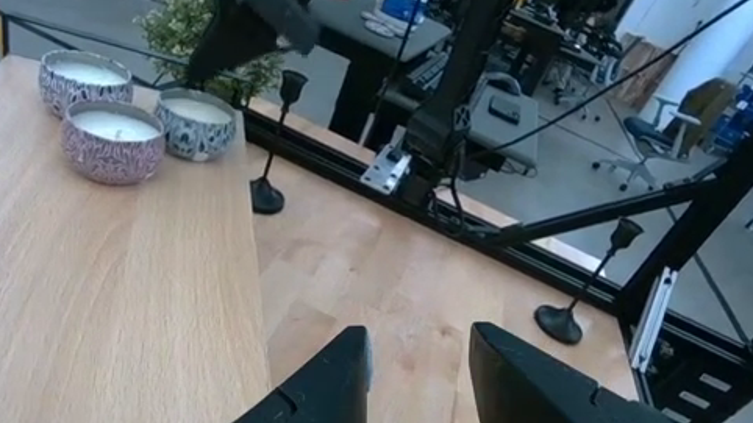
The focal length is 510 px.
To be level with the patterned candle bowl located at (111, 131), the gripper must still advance 24.0 cm.
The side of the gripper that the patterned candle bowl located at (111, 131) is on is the left.
